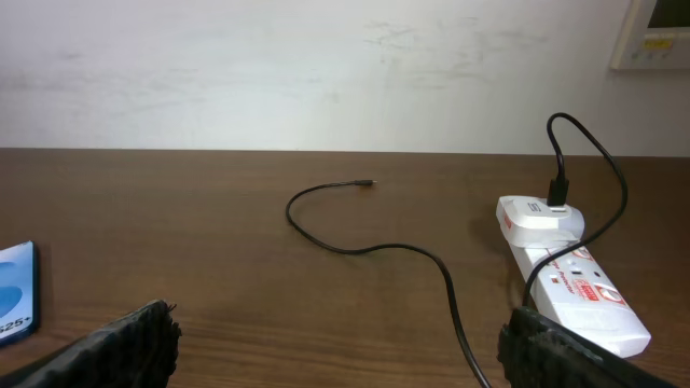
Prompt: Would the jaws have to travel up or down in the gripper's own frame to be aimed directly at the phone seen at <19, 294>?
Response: In the gripper's own frame, the vertical direction toward the phone seen at <19, 294> is down.

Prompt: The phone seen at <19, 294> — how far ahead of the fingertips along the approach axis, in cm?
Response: The forward offset of the phone seen at <19, 294> from the gripper's fingertips along the tool axis is 18.8 cm.

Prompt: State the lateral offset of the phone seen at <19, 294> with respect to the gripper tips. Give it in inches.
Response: The arm's lateral step to align the jaws with the phone seen at <19, 294> is 12.2 in left.

